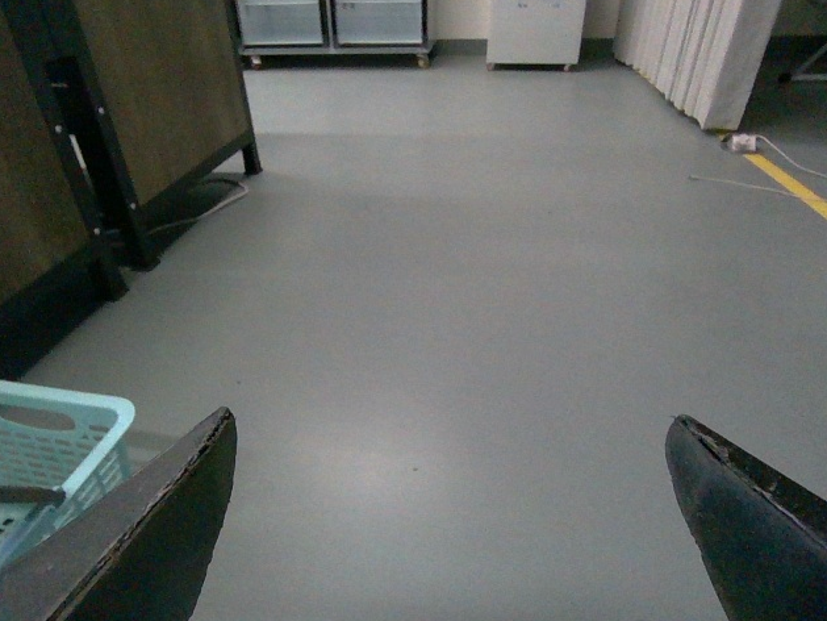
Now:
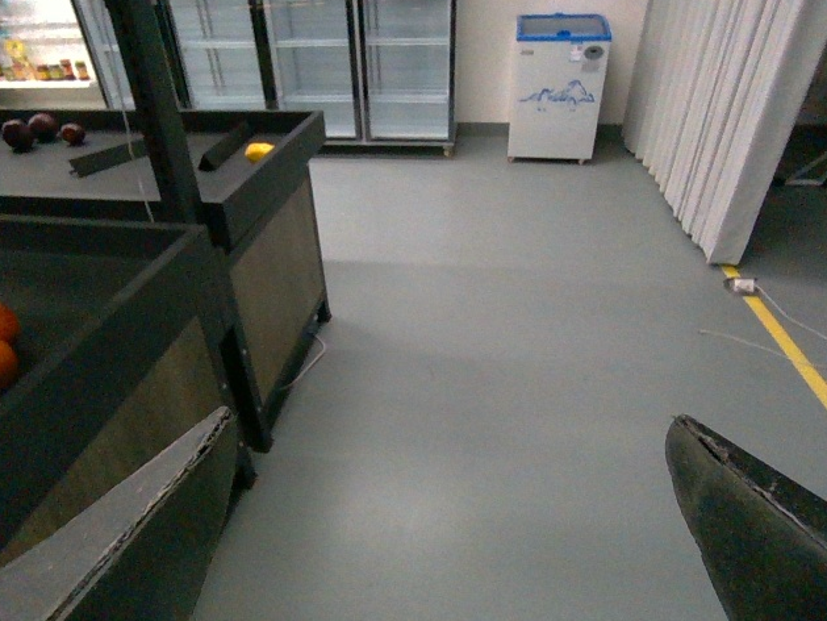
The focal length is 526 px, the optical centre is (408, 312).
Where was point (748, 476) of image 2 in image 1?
on the gripper
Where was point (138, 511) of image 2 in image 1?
on the gripper
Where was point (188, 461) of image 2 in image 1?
on the gripper
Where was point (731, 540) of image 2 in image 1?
on the gripper
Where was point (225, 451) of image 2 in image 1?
on the gripper
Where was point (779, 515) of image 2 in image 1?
on the gripper
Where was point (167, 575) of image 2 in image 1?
on the gripper
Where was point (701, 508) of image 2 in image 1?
on the gripper
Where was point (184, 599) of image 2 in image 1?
on the gripper
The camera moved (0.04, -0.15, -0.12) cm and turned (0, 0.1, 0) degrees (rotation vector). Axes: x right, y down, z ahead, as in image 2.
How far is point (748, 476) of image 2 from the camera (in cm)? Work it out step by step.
In image 1: it moves with the camera, so can't triangulate
Estimated depth ~ 7.9 cm
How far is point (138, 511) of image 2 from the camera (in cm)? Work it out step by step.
In image 1: it moves with the camera, so can't triangulate
Estimated depth ~ 7.1 cm
